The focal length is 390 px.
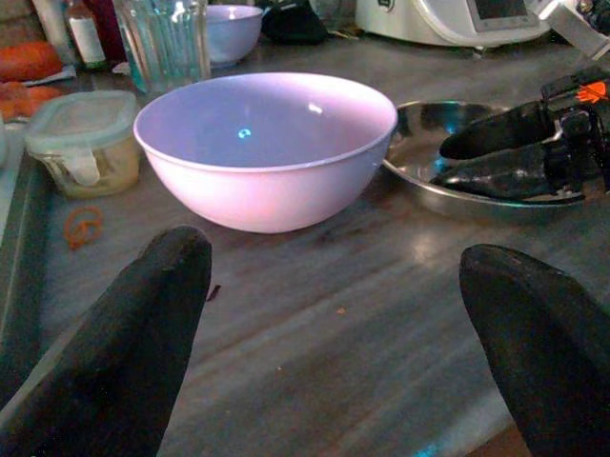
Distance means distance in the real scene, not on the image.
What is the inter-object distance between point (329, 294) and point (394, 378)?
51 millimetres

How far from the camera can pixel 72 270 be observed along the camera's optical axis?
8.15 inches

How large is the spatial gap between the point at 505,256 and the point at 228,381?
0.380ft

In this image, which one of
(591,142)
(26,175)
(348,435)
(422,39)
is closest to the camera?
(348,435)

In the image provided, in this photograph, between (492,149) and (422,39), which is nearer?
(492,149)

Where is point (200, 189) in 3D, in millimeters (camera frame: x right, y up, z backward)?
(-48, 17, -175)

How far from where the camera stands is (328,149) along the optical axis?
26.2 centimetres

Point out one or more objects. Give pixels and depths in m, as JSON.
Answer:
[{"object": "lilac bowl", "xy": [262, 143], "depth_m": 0.270}]

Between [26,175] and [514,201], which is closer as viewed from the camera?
[514,201]

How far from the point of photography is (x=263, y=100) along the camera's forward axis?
0.271 metres

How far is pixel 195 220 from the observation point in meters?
0.241

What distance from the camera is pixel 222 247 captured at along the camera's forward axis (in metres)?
0.220

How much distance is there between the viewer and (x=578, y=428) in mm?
61

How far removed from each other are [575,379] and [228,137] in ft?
0.776

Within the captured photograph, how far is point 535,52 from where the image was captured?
22.80 inches

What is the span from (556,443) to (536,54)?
0.657 m

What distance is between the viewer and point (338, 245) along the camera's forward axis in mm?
220

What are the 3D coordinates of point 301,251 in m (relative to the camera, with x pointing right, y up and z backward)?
(-0.002, -0.014, -0.216)
